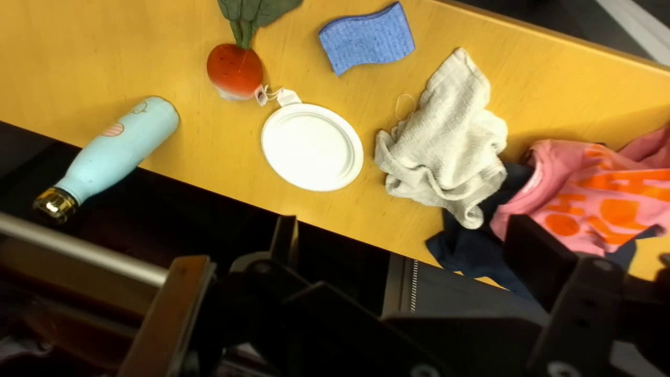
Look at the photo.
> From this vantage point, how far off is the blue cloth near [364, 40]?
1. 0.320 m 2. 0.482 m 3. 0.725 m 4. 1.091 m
2.
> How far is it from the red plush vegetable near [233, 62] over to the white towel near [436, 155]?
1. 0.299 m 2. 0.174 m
1.
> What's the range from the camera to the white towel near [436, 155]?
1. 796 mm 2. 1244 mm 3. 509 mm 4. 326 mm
3.
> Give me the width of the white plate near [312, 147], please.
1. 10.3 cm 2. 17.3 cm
2.
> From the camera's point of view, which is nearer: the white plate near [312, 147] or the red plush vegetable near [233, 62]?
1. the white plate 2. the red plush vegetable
2.
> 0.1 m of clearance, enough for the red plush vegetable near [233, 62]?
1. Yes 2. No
1.
